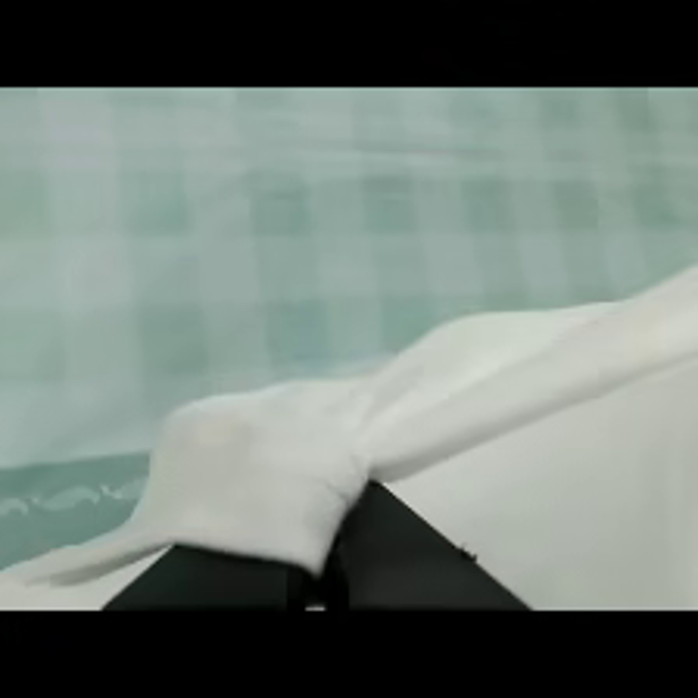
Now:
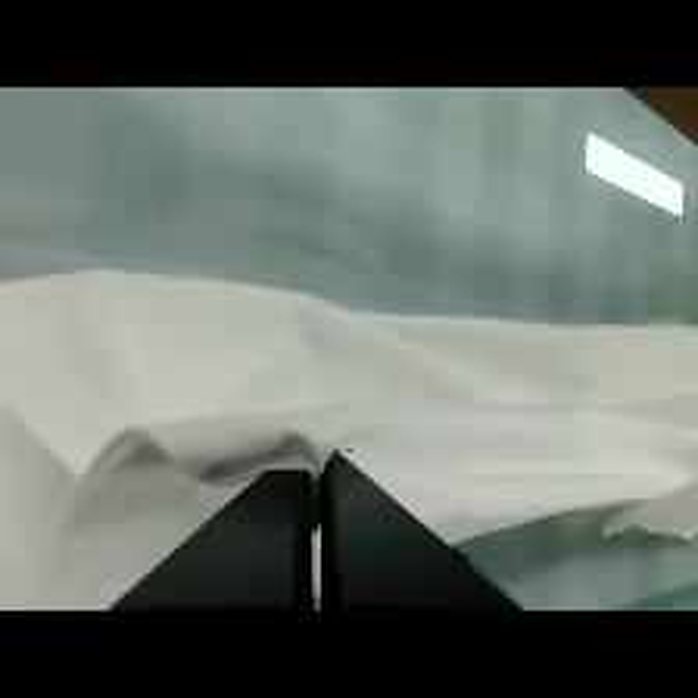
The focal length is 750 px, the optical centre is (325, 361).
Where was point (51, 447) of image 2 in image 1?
out of view
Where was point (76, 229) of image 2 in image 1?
out of view
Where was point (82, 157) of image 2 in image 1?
out of view
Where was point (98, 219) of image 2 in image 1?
out of view
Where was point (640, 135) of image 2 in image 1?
out of view
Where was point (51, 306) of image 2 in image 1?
out of view
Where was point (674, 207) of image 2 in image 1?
out of view
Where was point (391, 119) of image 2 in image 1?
out of view
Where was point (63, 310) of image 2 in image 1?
out of view
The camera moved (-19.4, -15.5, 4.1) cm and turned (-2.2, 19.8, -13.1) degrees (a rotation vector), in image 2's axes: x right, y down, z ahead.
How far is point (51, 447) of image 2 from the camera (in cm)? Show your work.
Match in image 1: out of view, so can't triangulate
Depth ≈ 25.7 cm
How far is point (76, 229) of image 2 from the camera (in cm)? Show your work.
Match in image 1: out of view, so can't triangulate
Depth ≈ 26.9 cm
